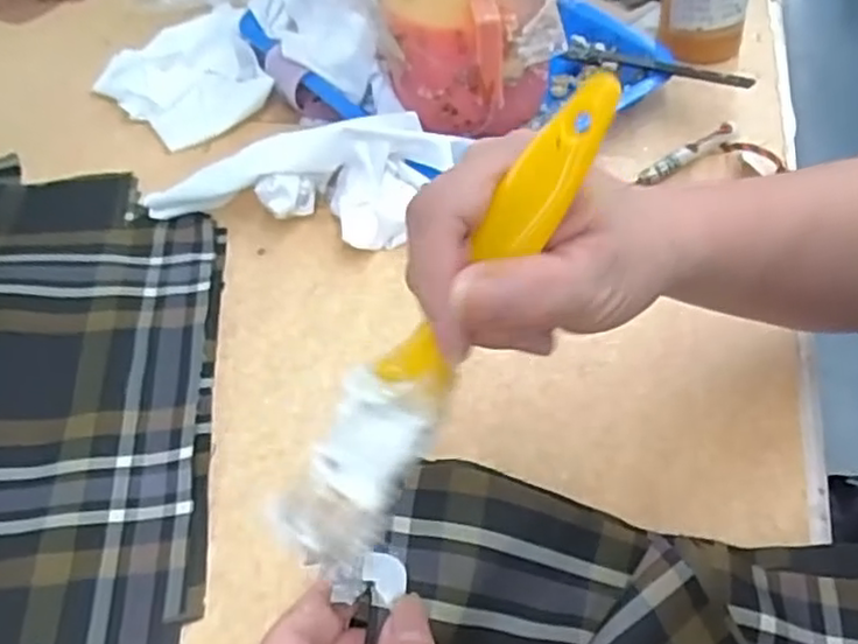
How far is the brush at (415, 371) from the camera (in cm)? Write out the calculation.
Opposite edges: (600, 69), (325, 578)
Actual size across the view ≈ 17.2 cm
Apparent size = √((600 - 325)² + (578 - 69)²) = 579 px
Focal length ≈ 780 px
Distance from the camera = focal length × actual size / apparent size = 780 × 17.2 / 579 = 23.2 cm
